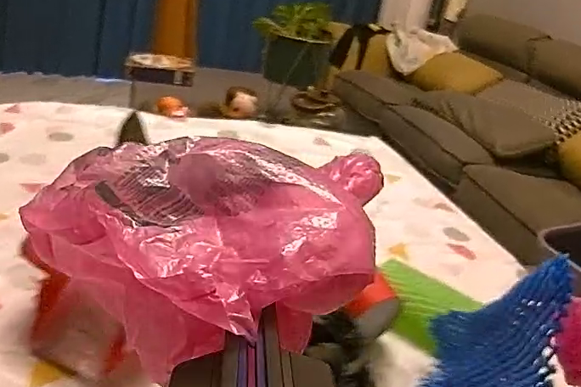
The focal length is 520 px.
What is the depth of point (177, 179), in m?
0.136
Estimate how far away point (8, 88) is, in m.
2.762
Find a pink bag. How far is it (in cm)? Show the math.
Pixel: (204, 236)
Endpoints: (59, 274), (375, 230)
Apparent size = sqrt((375 - 59)^2 + (274 - 230)^2) = 319 px
Real size: about 8.3 cm
Depth = focal length * real size / apparent size = 520 * 8.3 / 319 = 13.5 cm
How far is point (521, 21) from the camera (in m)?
2.637
